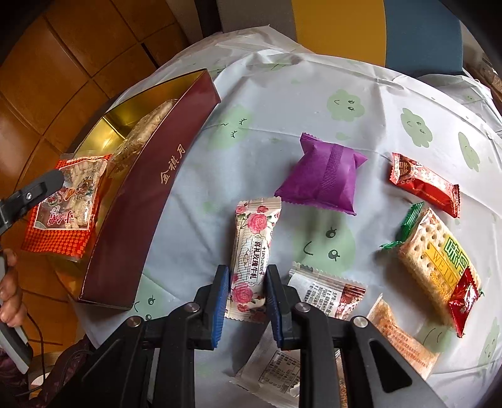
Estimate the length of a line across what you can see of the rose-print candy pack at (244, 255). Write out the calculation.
Physical size ≈ 2.2 cm
Edges: (232, 254), (268, 259)
Size in pixels = √((268 - 232)² + (259 - 254)²) = 36 px
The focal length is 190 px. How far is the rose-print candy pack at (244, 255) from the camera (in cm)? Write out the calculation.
Depth = focal length × physical size / size in pixels = 190 × 2.2 / 36 = 11.6 cm
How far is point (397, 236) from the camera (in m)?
0.107
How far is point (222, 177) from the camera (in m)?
0.163
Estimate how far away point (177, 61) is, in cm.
37.8
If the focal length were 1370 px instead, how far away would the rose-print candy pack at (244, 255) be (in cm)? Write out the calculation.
Depth = focal length × physical size / size in pixels = 1370 × 2.2 / 36 = 83.7 cm
